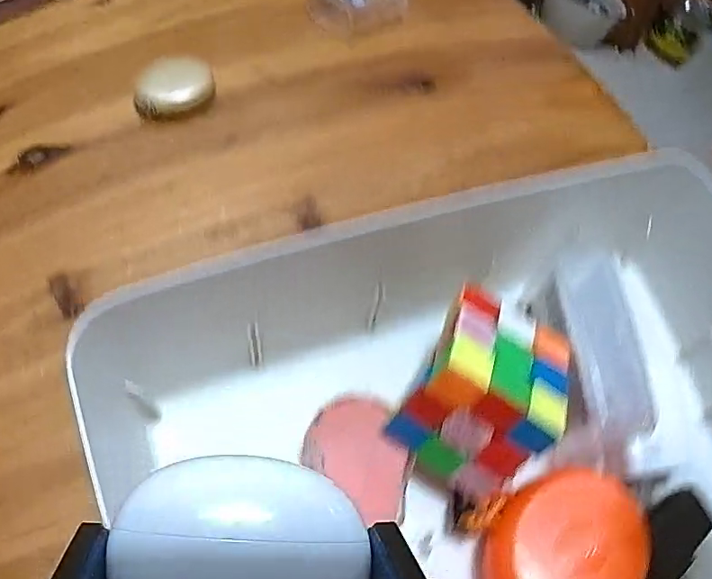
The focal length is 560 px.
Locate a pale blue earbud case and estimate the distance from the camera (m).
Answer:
(238,576), 0.085 m

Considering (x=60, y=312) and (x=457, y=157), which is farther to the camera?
(x=457, y=157)

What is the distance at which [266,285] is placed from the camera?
0.200 m

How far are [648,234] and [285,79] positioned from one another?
0.241 m

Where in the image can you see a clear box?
(359, 4)

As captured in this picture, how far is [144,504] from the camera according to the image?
0.088 m

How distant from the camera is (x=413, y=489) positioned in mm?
234

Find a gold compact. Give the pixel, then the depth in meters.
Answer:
(175, 87), 0.312 meters

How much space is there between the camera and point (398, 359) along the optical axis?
0.262m

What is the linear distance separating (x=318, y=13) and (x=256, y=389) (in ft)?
0.977

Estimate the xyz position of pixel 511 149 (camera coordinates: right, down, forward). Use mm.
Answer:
(103, -92, 343)

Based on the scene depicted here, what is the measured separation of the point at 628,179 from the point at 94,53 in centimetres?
35.4

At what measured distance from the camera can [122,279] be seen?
26.6cm

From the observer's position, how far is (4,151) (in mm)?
301

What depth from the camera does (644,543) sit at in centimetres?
20.0

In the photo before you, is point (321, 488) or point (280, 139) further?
point (280, 139)

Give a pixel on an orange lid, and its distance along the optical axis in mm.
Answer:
[566, 558], 191 mm

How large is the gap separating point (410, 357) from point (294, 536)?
17.7 centimetres

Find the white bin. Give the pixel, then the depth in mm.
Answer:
(143,351), 197 mm

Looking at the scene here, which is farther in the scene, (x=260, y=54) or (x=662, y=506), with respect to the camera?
(x=260, y=54)

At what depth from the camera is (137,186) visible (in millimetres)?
294

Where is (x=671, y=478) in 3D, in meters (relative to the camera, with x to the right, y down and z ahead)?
(0.176, 0.089, 0.253)
